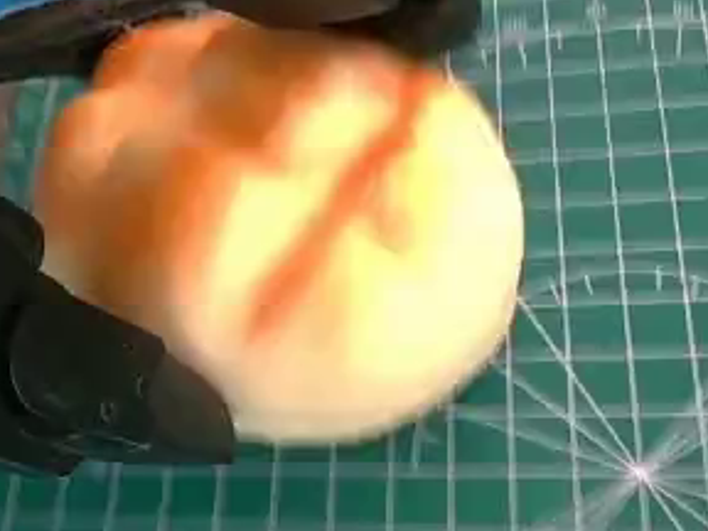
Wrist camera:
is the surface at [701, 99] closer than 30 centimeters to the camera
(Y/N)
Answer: Y
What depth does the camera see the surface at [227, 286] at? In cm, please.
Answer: Its depth is about 12.8 centimeters.
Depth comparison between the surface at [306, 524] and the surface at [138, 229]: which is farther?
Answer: It's the surface at [306, 524].
